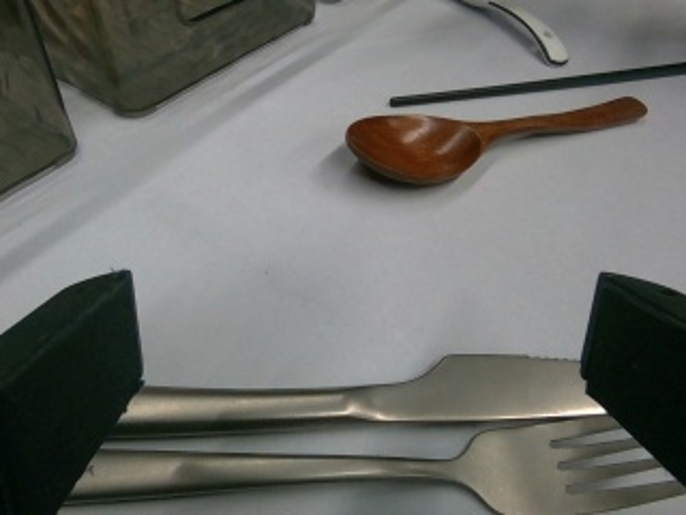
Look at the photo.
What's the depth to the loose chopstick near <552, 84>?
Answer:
275 mm
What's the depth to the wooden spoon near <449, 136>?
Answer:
204 mm
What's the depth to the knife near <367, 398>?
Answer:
133 mm
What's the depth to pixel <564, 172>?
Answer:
222 mm
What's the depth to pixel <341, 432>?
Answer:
129 mm
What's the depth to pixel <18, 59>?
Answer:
146 mm
